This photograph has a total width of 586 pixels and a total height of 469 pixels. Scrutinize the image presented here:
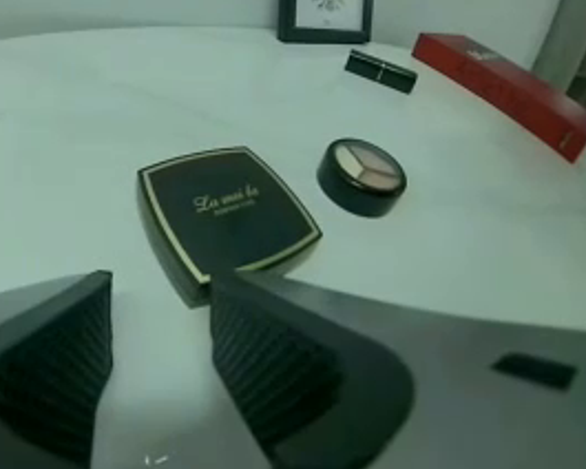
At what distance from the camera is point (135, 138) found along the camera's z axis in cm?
17.5

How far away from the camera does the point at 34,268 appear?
0.359 ft

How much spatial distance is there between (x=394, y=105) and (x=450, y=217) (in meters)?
0.144

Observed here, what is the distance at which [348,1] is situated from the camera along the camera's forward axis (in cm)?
38.3

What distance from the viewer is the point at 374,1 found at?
0.433m

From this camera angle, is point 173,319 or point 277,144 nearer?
point 173,319

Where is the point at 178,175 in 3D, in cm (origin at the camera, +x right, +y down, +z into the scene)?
(-4.9, -2.4, 14.1)

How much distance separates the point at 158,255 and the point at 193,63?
199 millimetres

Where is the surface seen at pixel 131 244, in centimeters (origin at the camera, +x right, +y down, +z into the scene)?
(-6.7, 0.7, 13.6)

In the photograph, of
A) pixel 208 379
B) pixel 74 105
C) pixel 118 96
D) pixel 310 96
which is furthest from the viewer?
pixel 310 96

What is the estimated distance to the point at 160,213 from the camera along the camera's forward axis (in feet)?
0.415

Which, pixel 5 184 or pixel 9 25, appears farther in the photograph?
pixel 9 25

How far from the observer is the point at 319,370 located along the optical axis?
8.3cm

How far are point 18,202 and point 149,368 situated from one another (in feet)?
0.312

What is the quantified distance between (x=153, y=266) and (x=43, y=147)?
9.6cm

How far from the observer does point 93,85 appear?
0.627 ft

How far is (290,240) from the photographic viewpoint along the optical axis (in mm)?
144

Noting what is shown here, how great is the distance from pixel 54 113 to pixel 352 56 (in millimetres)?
301

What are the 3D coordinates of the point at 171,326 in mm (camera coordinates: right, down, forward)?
(-42, 36, 124)

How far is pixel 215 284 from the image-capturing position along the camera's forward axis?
11.8 cm

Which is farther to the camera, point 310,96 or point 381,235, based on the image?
point 310,96

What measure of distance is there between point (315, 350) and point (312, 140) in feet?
0.574

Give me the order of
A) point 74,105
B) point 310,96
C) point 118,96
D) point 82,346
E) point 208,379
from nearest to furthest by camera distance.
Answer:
point 82,346 → point 208,379 → point 74,105 → point 118,96 → point 310,96
